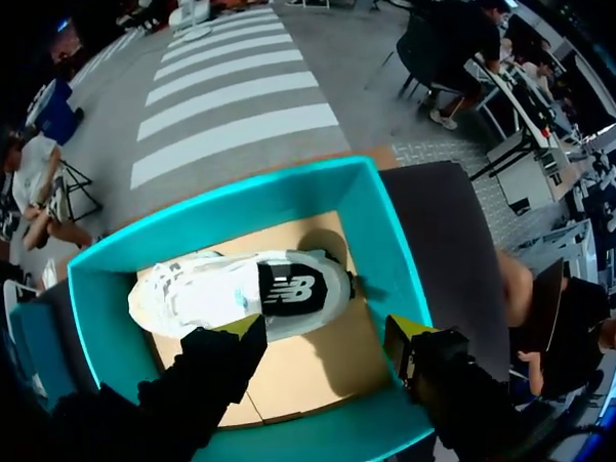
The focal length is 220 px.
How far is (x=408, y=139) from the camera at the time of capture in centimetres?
131.1

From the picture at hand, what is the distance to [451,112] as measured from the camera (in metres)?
1.19

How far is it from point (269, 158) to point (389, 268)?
3.752 feet

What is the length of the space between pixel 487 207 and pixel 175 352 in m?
1.92

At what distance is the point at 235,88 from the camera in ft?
4.39

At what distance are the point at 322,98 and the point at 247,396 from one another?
1641 millimetres

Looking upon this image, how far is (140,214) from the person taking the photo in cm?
104.7

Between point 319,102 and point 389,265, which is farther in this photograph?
point 319,102

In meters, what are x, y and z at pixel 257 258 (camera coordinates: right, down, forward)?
(-0.047, 0.025, 0.197)

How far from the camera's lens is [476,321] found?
28.9 centimetres

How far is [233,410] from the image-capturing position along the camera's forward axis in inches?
8.98

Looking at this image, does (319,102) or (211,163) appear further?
(319,102)

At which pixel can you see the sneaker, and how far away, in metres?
(241, 287), 0.177 metres

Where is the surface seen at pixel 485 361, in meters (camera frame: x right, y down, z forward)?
(0.361, 0.270, 0.269)

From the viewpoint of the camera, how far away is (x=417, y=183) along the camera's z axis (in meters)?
0.35

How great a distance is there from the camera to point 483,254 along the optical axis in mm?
325

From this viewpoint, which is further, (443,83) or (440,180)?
(443,83)

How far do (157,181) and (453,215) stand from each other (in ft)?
4.91
